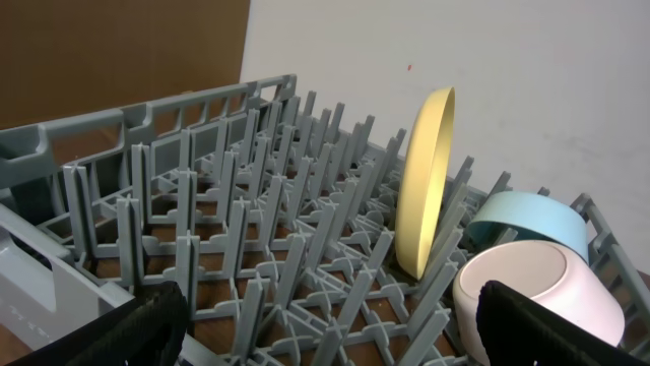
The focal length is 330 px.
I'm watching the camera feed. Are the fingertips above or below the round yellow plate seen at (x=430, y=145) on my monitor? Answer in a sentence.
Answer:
The fingertips appear below the round yellow plate seen at (x=430, y=145) in the camera image.
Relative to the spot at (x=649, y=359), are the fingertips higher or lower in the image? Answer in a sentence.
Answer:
In the image, the fingertips appear higher than the spot at (x=649, y=359).
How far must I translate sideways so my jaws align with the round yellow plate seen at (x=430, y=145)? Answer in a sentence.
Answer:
The sideways correction needed to align the end effector with the round yellow plate is 76 mm to the right.
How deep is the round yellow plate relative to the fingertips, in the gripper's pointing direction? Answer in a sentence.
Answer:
In the gripper's forward direction, the gap from the tips to the round yellow plate measures 161 mm.
